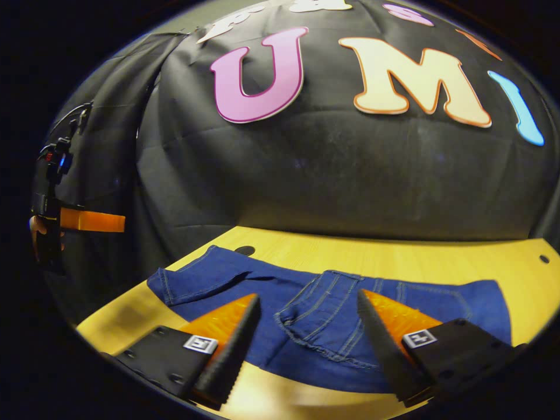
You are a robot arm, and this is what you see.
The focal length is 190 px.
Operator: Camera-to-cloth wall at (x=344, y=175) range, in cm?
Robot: Seen from the camera, the cloth wall at (x=344, y=175) lies at a depth of 42.2 centimeters.
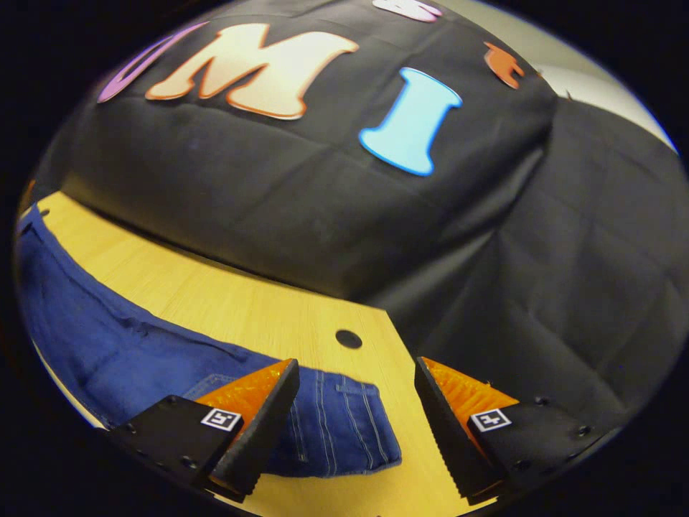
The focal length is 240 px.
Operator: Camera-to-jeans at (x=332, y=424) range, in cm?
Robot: Seen from the camera, the jeans at (x=332, y=424) lie at a depth of 19.5 centimeters.
